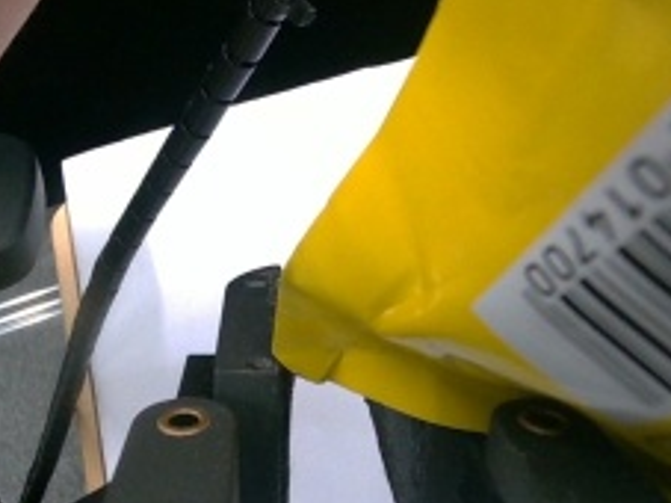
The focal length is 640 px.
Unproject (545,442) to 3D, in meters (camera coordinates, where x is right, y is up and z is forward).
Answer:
(0.022, -0.020, 0.070)

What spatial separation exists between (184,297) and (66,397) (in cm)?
6.3

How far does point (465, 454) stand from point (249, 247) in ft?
0.698

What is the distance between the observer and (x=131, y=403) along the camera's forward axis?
0.236 meters

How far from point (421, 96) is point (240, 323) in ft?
0.149

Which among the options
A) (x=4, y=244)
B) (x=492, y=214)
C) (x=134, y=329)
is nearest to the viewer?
(x=492, y=214)

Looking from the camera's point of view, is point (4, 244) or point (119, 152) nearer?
point (4, 244)

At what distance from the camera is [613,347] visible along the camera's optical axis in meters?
0.063

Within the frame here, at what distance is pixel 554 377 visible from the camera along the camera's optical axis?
69mm

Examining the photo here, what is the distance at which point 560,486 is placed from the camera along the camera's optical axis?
63 mm

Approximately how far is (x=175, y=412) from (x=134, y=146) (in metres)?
0.297

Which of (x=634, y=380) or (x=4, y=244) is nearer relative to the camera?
(x=634, y=380)

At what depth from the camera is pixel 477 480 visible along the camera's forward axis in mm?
81

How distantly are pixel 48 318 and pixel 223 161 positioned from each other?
37.22 inches

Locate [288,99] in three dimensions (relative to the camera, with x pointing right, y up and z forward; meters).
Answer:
(-0.027, 0.084, 0.361)

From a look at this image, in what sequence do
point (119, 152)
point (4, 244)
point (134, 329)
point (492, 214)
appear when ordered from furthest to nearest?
point (119, 152), point (134, 329), point (4, 244), point (492, 214)

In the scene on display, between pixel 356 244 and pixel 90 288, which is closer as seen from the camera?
pixel 356 244

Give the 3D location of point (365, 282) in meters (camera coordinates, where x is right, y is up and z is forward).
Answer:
(0.003, -0.004, 0.073)

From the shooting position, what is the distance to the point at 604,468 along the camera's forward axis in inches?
2.61

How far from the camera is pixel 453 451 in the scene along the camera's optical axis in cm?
8.3

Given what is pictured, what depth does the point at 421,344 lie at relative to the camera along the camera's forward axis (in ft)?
0.243

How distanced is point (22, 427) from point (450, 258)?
1.090 metres

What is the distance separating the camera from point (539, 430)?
2.84 inches
